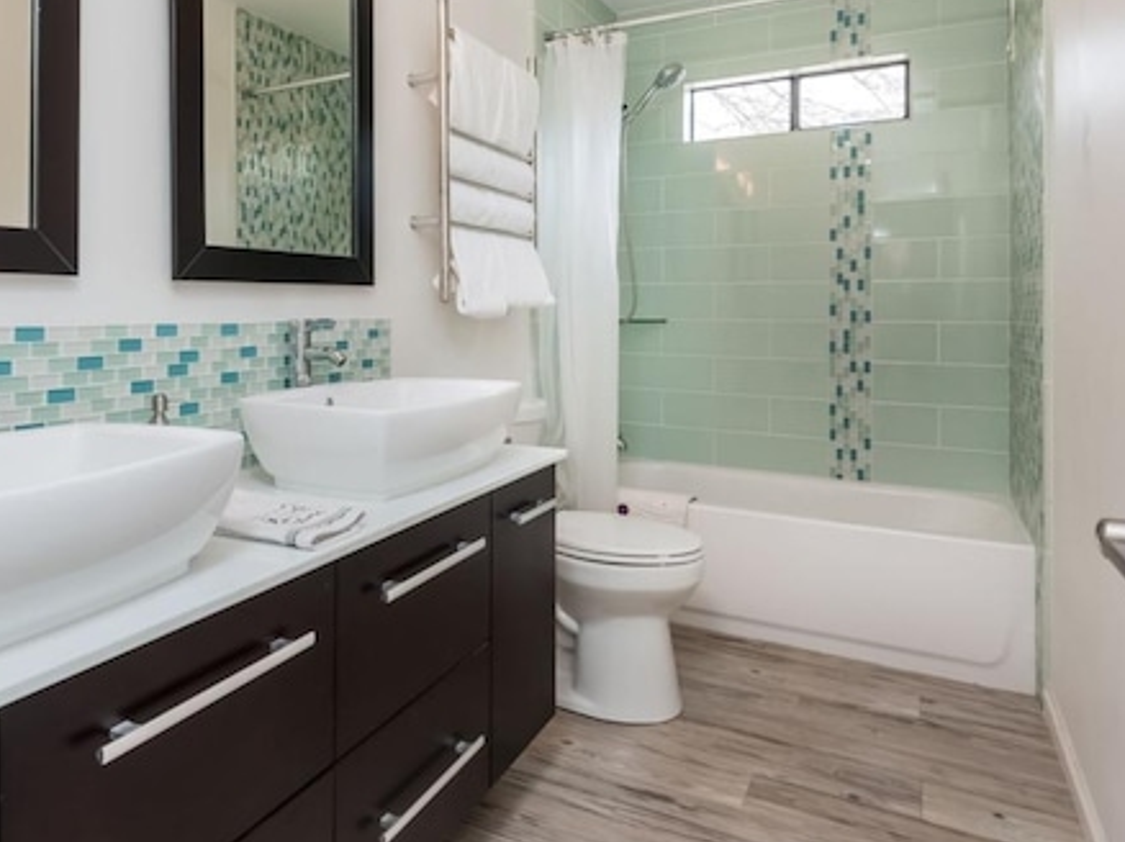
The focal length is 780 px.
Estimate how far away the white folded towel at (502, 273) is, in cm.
219.9
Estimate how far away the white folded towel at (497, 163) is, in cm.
225.8
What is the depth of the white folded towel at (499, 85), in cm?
225.4
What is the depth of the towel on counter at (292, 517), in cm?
116.4
